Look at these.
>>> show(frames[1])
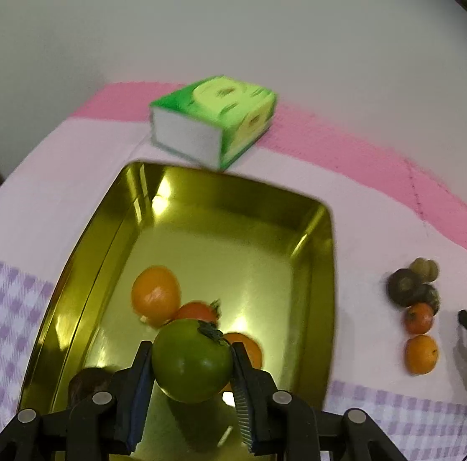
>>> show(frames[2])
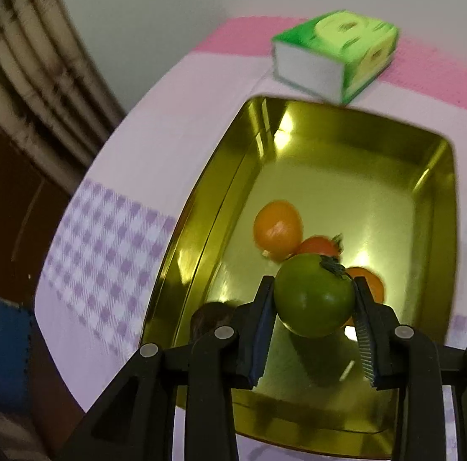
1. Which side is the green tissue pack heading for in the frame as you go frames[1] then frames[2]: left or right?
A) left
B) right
B
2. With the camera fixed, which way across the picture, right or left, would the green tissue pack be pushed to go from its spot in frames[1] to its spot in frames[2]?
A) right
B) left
A
